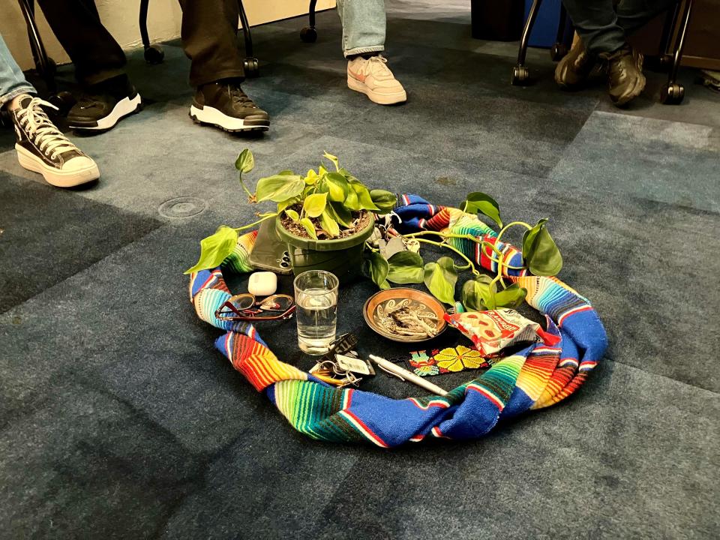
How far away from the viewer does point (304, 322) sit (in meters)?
0.86

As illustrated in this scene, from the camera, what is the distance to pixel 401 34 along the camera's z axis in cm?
285

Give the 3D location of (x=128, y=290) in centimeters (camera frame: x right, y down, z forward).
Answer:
(-41, 4, 101)

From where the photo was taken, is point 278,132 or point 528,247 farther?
point 278,132

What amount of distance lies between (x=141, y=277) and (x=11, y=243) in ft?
1.07

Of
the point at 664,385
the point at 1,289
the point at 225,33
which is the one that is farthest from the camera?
the point at 225,33

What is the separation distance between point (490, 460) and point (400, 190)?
2.63 feet

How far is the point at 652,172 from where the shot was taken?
1.48 meters

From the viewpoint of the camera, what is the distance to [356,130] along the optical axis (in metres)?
1.74

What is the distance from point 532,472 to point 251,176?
1023mm

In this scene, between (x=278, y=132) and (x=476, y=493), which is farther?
(x=278, y=132)

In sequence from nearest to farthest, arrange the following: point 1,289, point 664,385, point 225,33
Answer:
1. point 664,385
2. point 1,289
3. point 225,33

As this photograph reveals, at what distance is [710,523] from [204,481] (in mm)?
574

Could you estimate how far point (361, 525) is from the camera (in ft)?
2.05

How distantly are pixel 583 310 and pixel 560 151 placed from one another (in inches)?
33.5

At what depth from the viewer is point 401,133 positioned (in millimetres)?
1719

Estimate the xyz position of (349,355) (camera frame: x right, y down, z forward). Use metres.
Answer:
(-0.02, 0.13, 0.86)

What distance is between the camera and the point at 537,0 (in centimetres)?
202

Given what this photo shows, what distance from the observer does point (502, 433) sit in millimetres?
740

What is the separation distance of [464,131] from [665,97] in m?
0.75

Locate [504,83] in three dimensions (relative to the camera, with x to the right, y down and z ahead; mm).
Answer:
(550, -710, 2166)

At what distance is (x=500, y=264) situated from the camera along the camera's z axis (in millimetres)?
938

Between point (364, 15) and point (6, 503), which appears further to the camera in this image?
point (364, 15)
